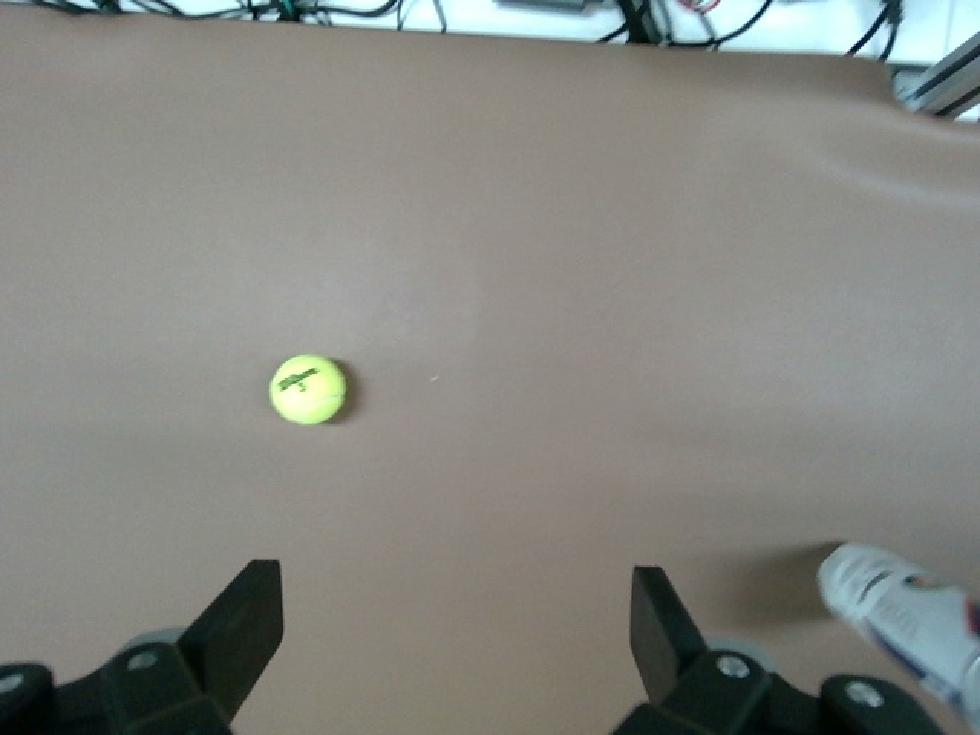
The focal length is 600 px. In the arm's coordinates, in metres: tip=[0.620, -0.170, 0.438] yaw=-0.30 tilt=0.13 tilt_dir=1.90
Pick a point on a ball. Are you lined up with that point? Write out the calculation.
Ball: at (308, 386)
Going straight down, the gripper lands at: (520, 443)
Offset right in the image ≈ -0.197 m
Offset up in the image ≈ 0.062 m
Image right, in the arm's axes = (cos(yaw), sin(yaw)) = (cos(-0.30), sin(-0.30)) = (0.955, -0.296)
Image up, in the arm's axes = (-sin(yaw), cos(yaw)) = (0.296, 0.955)
Move = offset right * image right + offset up * image up = -0.197 * (0.955, -0.296) + 0.062 * (0.296, 0.955) = (-0.170, 0.118) m
Target = tip + move = (0.620, -0.170) + (-0.170, 0.118) = (0.450, -0.052) m
Distance to move = sqrt((-0.170)^2 + 0.118^2) = 0.207 m
Lined up (within 0.02 m)? 0.207 >= 0.02, so no
